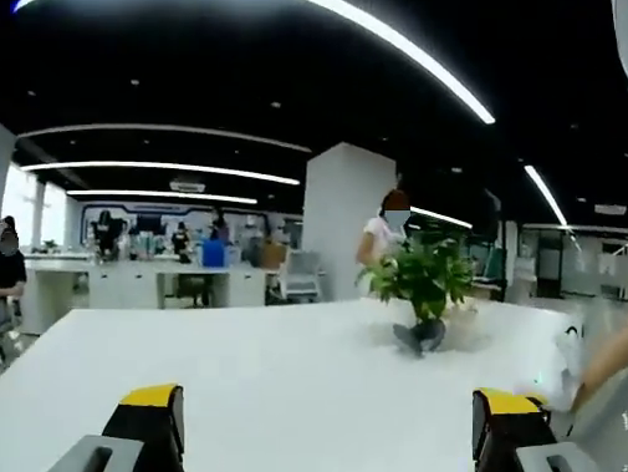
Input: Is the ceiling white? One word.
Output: No
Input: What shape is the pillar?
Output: The pillar is a rectangular block shape.
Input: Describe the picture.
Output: A leafy plant stands on a white table in an open office with people, desks and a dark ceiling with strip lights, seen from between two yellow-tipped gripper jaws.
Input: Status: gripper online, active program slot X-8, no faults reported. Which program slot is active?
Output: The active program slot is X-8.
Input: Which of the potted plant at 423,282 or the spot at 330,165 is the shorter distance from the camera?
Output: potted plant at 423,282
